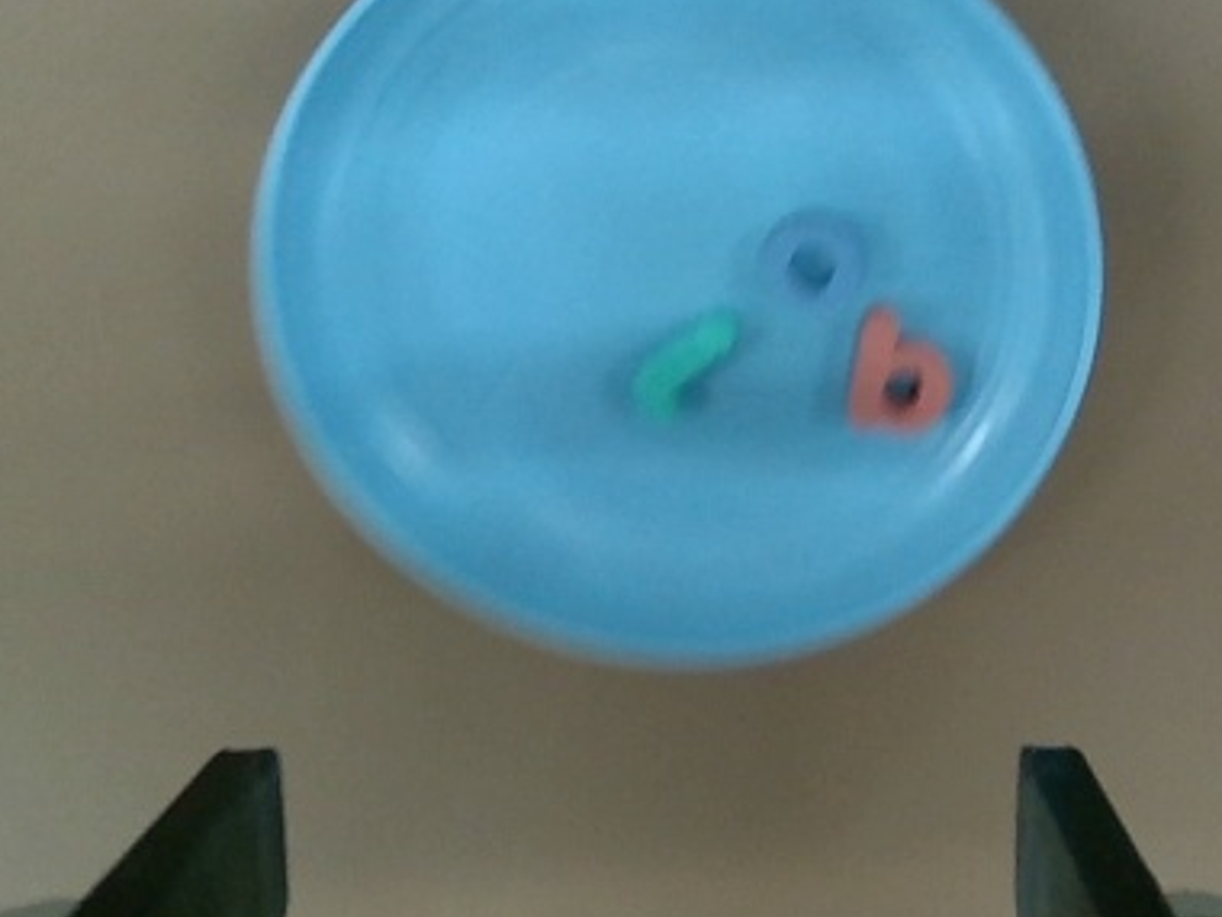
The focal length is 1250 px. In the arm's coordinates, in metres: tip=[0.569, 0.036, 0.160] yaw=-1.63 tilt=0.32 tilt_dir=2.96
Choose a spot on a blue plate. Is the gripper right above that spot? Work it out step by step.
Blue plate: at (676, 239)
Spot straight below the gripper: (714, 301)
Error right in the picture ≈ -0.008 m
Error up in the picture ≈ 0.017 m
Picture right, in the arm's axes = (cos(yaw), sin(yaw)) = (cos(-1.63), sin(-1.63)) = (-0.059, -0.998)
Picture up, in the arm's axes = (-sin(yaw), cos(yaw)) = (0.998, -0.059)
Move = error right · picture right + error up · picture up = -0.008 · (-0.059, -0.998) + 0.017 · (0.998, -0.059) = (0.017, 0.007) m
Target = tip + move = (0.569, 0.036) + (0.017, 0.007) = (0.586, 0.043) m
Distance to move = √(0.017² + 0.007²) = 0.018 m
Lined up (within 0.02 m)? 0.018 < 0.02, so yes
